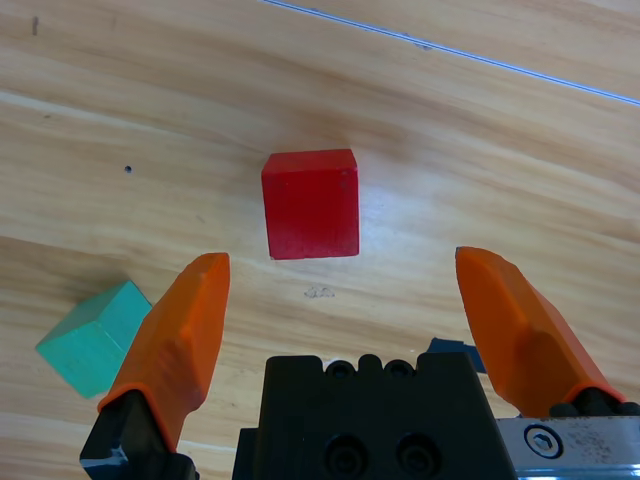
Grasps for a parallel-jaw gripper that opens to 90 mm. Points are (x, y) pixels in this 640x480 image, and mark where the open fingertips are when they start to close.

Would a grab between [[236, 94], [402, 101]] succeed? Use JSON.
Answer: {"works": false, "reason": "misses"}

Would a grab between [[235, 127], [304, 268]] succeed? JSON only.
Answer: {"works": true}

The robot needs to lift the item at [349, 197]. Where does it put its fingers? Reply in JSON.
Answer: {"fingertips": [[249, 195], [375, 192]]}

